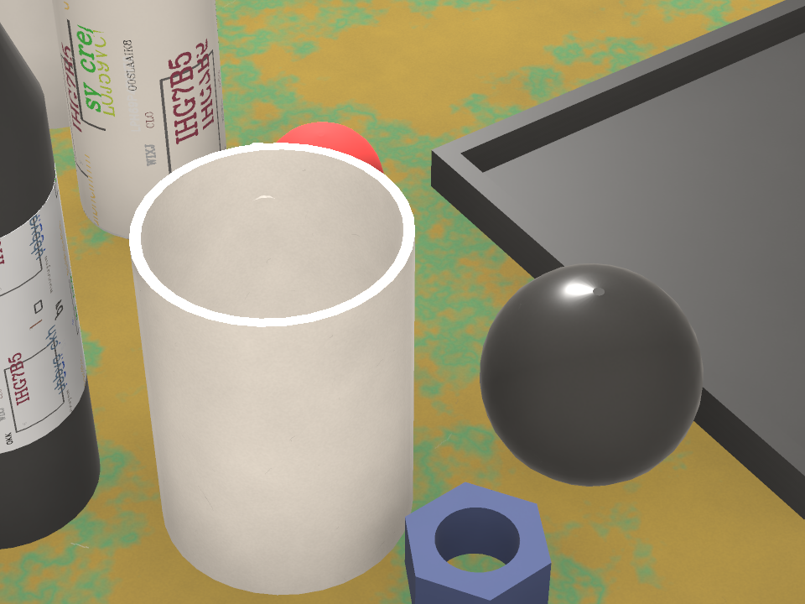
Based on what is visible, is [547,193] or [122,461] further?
[547,193]

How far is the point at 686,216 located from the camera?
0.67 metres

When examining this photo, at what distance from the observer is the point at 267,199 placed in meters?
0.55

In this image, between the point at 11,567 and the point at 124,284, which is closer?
the point at 11,567

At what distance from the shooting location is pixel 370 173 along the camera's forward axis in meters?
0.53

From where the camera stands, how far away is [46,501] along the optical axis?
55.7 centimetres

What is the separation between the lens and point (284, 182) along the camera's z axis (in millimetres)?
541

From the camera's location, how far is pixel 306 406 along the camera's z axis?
19.67 inches

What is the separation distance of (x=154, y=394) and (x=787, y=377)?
21.2cm

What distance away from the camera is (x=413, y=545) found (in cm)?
53.7

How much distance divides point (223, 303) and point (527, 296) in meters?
0.09

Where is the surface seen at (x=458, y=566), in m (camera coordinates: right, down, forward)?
(0.016, 0.078, 0.558)

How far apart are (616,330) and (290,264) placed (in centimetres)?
9.8

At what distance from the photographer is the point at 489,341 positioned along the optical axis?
56.2 cm

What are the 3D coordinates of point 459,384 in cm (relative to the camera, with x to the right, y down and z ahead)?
(1.8, 2.7, 61.4)

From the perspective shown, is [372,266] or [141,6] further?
[141,6]

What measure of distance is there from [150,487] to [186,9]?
0.15 meters
